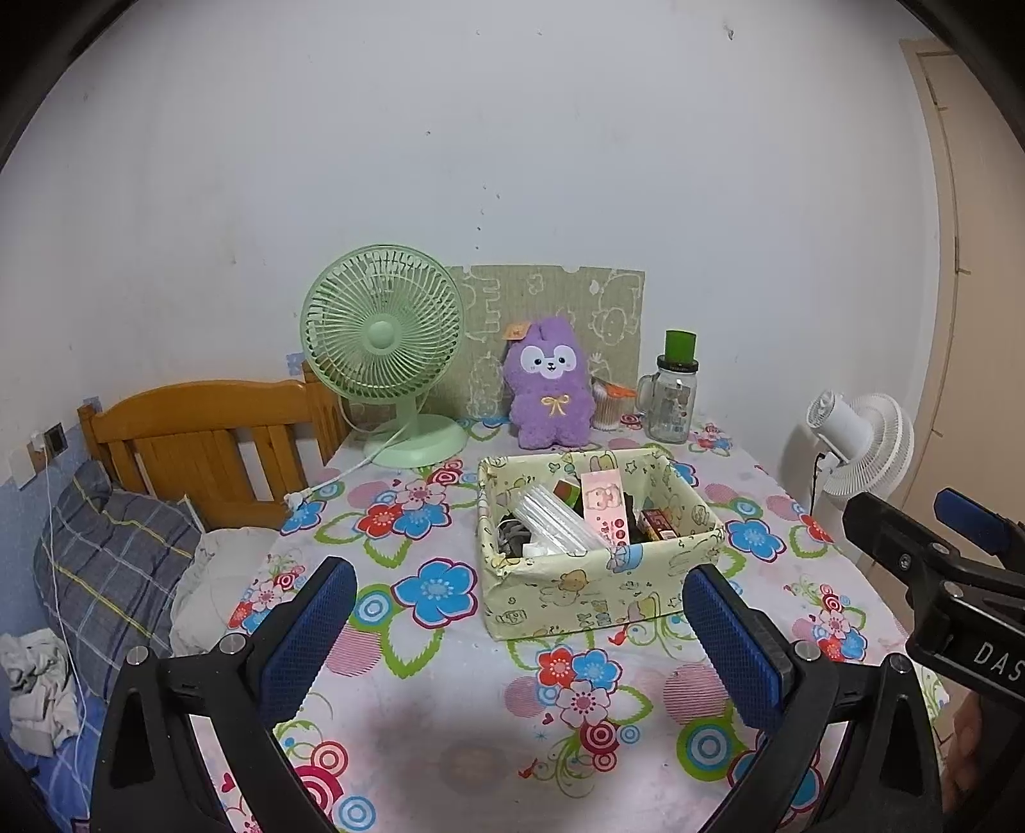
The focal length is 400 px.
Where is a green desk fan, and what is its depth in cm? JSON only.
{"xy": [382, 316], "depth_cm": 44.0}
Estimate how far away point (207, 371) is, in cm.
65.3
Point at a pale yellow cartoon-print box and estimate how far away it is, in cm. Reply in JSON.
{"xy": [599, 588], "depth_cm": 28.1}
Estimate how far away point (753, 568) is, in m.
0.36
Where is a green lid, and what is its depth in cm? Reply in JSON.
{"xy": [678, 339], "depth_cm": 58.0}
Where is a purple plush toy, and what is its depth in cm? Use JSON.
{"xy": [546, 366], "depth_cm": 61.9}
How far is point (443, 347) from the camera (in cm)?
49.6
